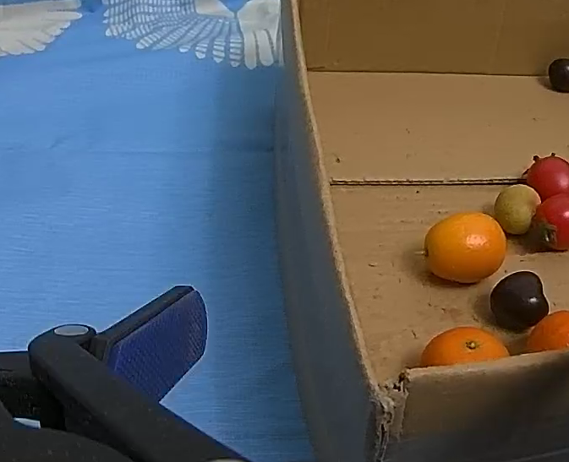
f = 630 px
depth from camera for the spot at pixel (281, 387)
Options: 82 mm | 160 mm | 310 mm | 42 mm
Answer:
310 mm
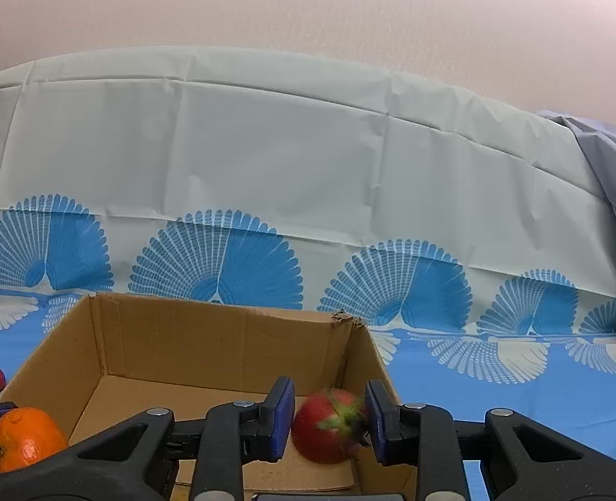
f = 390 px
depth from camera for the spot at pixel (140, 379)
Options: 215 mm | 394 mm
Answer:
394 mm
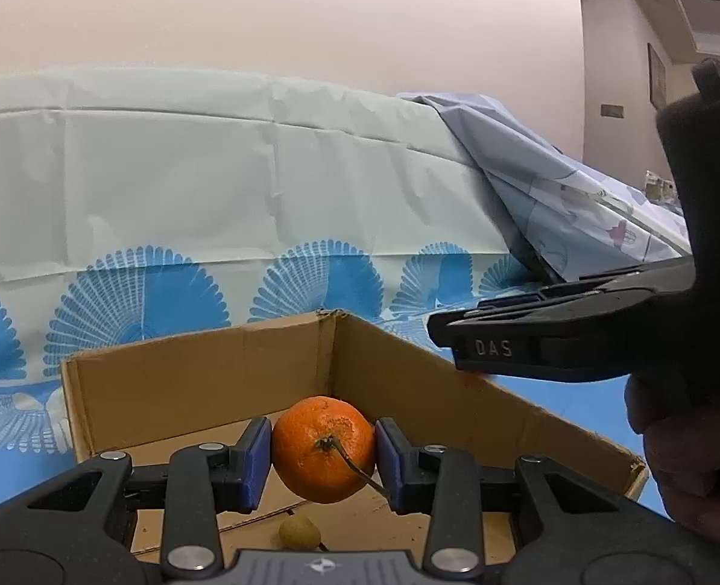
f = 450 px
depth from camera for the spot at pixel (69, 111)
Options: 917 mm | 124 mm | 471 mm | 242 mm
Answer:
471 mm
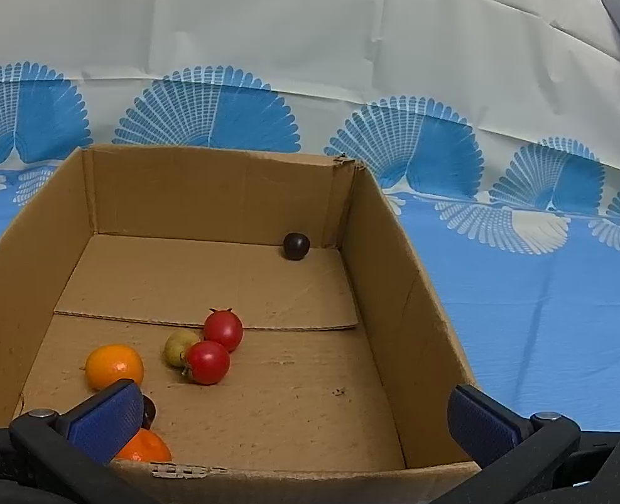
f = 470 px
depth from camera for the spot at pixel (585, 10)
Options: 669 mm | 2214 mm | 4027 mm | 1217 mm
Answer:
669 mm
